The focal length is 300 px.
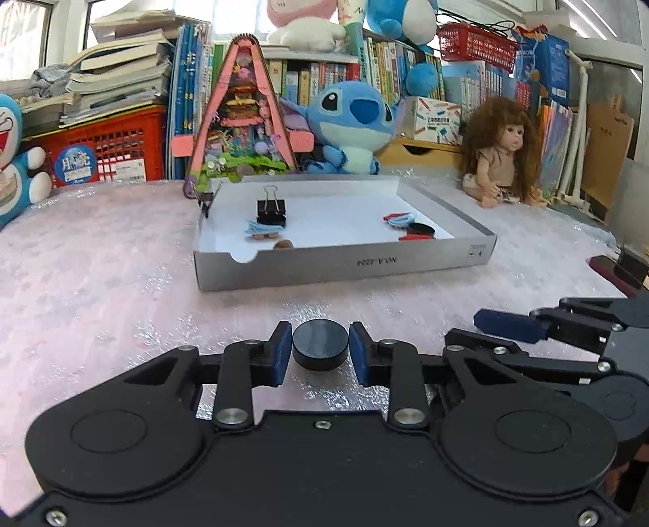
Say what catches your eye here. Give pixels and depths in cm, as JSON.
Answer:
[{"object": "black disc", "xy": [320, 340], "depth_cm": 16.0}, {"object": "tray", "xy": [345, 269], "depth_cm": 25.0}, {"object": "black binder clip", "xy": [270, 211], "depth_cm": 34.4}, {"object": "red-and-blue clip", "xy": [400, 219], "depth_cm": 36.7}, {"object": "doll", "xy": [503, 154], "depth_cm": 52.7}, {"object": "pink cloth", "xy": [101, 283], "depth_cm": 21.5}]

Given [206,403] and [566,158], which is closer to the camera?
[206,403]

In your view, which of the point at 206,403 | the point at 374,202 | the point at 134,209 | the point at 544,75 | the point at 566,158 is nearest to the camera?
the point at 206,403

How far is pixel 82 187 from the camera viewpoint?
1.333 ft

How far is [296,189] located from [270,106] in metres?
0.134

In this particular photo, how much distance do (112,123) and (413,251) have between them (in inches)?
20.50

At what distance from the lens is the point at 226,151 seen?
1.393 ft

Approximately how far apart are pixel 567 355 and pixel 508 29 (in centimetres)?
90.6

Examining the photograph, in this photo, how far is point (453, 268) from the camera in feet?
0.957

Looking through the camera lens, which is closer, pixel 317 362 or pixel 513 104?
pixel 317 362

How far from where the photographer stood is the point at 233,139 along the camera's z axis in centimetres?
42.0

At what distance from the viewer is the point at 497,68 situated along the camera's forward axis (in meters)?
0.563

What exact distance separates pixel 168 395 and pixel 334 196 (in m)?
0.411

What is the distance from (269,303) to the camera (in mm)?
223

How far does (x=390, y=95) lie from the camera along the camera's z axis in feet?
1.929

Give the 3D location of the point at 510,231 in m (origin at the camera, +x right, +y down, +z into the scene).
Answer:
(0.292, -0.038, 0.406)

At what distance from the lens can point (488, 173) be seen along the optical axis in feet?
1.780

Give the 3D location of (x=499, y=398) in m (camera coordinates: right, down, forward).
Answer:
(0.044, 0.035, 0.059)
